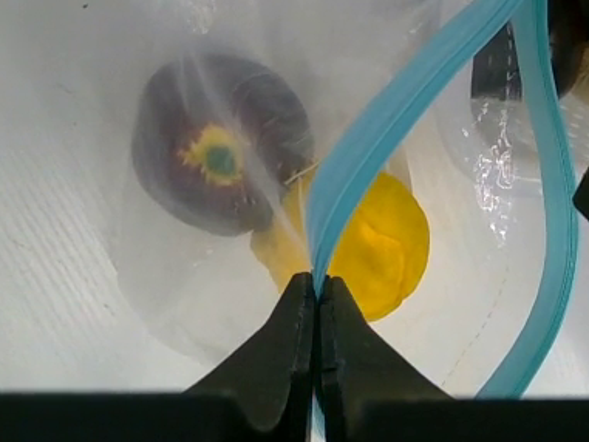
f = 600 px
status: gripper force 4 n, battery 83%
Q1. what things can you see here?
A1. there's a clear plastic bag with a blue zip strip, a dark round fruit-like item and a yellow one inside it, part of another clear bag with something dark in it, and black gripper fingers.

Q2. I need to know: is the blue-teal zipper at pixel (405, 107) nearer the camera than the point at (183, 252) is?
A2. Yes.

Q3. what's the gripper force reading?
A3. 4 n

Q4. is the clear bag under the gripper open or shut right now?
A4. it's open, with the two sides of the blue strip spread apart.

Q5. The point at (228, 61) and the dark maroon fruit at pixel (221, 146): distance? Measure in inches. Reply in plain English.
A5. Roughly 1.6 inches in a straight line.

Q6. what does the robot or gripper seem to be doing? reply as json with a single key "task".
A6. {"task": "handling the zip strip of a clear plastic bag"}

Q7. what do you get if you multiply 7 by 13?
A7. 7 times 13 is 91.

